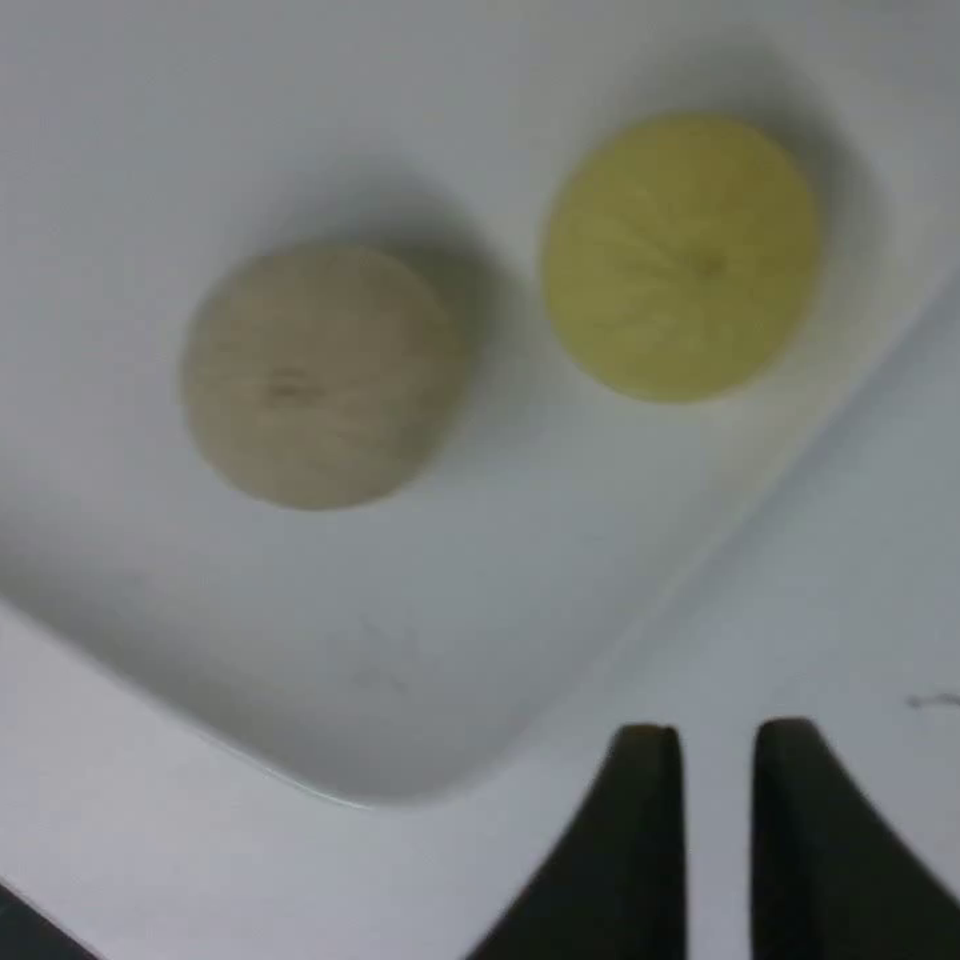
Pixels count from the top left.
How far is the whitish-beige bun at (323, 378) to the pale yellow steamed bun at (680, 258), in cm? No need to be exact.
Estimated: 7 cm.

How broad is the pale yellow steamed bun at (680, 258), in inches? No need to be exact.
Somewhere near 2 in.

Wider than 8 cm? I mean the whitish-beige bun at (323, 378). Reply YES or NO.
NO

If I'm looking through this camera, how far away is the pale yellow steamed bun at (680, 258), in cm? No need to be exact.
I'd estimate 22 cm.

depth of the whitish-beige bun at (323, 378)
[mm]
Roughly 222 mm from the viewpoint.

